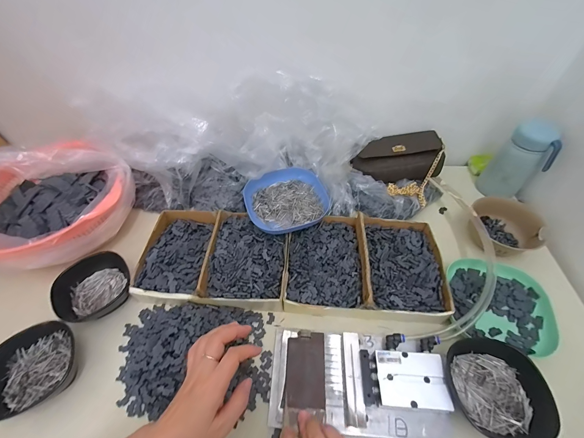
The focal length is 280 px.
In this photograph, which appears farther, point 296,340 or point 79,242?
point 79,242

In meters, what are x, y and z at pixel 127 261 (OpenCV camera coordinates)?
(-0.307, 0.079, 0.504)

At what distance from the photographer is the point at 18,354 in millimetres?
368

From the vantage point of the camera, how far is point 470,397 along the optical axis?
34.3 centimetres

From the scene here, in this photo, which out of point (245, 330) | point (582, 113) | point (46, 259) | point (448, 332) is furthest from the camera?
point (582, 113)

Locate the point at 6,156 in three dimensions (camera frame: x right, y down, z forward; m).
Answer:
(-0.479, -0.104, 0.447)

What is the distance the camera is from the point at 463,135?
60.6cm

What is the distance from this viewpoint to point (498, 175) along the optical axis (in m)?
0.550

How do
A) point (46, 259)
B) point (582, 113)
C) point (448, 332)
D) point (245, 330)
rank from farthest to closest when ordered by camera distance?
point (582, 113) → point (46, 259) → point (448, 332) → point (245, 330)

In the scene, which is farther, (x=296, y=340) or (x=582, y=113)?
(x=582, y=113)

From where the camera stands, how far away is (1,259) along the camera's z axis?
15.25 inches

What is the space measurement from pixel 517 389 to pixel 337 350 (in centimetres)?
21.9

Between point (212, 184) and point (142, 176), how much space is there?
0.163 metres

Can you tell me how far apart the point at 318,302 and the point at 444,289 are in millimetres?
187

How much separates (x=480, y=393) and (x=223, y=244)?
40.1 cm

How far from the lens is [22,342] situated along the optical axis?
0.376 meters

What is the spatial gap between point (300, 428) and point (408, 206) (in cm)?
39.2

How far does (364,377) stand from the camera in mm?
351

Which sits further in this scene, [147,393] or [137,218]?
[137,218]

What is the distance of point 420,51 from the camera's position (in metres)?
0.577

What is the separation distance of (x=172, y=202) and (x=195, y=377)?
354 millimetres

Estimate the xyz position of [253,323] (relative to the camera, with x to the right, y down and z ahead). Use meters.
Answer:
(-0.060, 0.161, 0.422)

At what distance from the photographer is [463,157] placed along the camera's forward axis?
62.9cm
